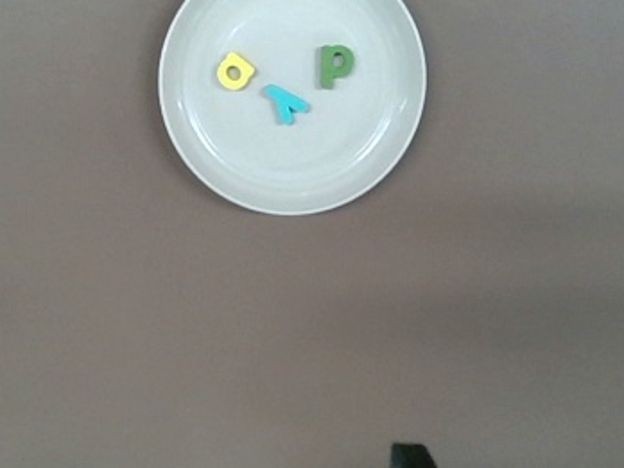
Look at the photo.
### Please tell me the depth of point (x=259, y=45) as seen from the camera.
Approx. 0.52 m

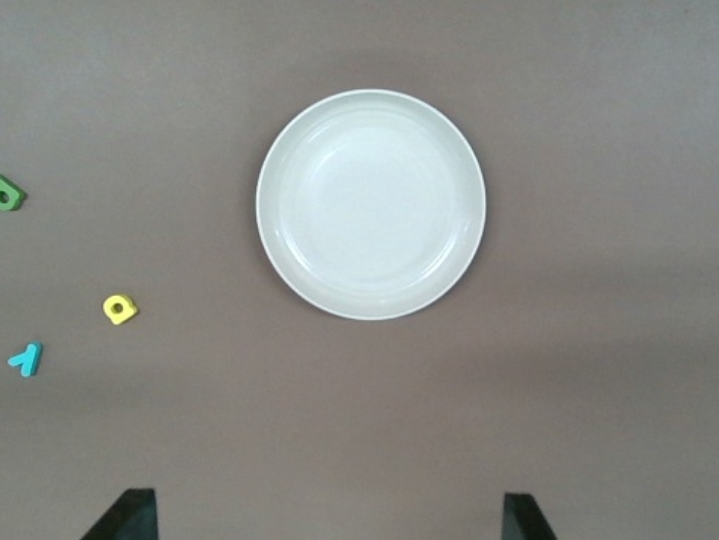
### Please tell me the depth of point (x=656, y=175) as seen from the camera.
Approx. 0.53 m

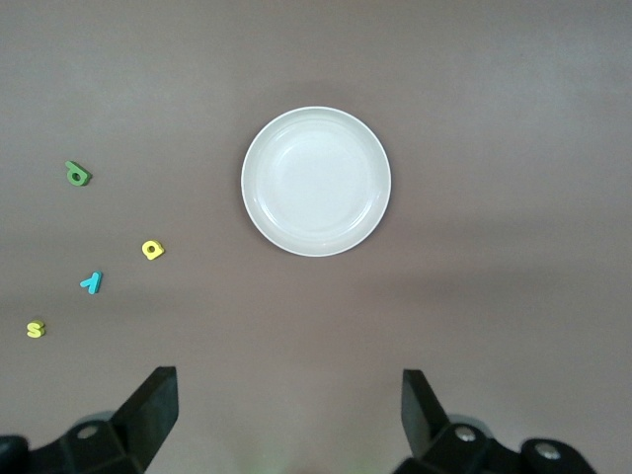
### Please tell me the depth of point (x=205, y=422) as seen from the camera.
Approx. 0.62 m

